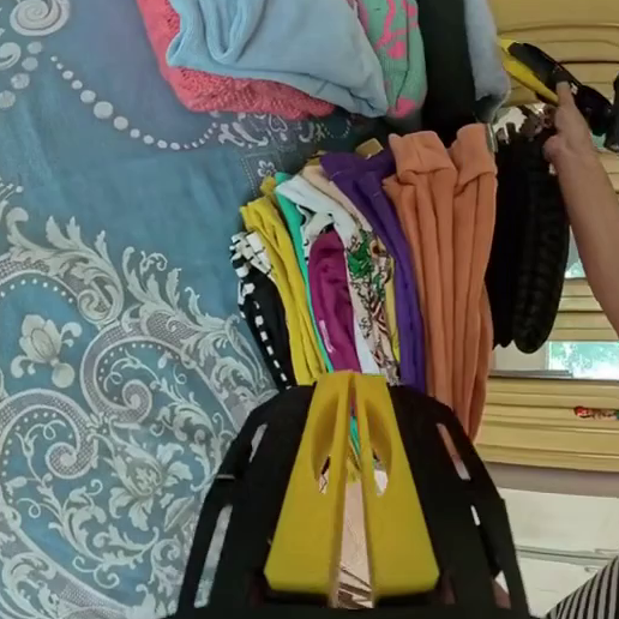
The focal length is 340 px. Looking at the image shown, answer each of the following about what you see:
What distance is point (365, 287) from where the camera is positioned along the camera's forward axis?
620 mm

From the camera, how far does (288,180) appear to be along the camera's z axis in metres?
0.674

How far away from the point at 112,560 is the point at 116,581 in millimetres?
44

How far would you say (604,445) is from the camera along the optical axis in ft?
6.382

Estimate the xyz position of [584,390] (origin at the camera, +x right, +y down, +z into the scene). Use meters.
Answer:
(2.212, 0.539, 2.076)

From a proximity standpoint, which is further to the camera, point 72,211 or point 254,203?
point 254,203

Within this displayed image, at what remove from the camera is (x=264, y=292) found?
71.3 centimetres

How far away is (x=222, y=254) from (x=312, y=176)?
0.800 feet

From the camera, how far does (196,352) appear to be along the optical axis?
64.9 cm

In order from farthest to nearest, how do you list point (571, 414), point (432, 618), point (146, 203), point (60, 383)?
point (571, 414)
point (146, 203)
point (60, 383)
point (432, 618)

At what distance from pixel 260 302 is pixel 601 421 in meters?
2.950

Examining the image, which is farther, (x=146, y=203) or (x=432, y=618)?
(x=146, y=203)

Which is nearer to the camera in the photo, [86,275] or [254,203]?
[86,275]

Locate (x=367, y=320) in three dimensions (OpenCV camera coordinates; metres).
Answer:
(0.113, 0.021, 0.654)

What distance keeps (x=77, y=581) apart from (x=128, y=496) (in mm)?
187

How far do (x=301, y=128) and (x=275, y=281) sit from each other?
0.441 metres

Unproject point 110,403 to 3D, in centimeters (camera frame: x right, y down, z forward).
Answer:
(-34.1, 14.0, 50.6)

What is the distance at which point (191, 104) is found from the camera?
611 mm

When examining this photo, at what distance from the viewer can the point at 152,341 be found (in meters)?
0.581

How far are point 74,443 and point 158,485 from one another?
0.181 meters

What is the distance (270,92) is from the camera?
0.675 m

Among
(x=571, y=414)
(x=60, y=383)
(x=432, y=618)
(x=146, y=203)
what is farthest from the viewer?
(x=571, y=414)

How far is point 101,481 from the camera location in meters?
0.463
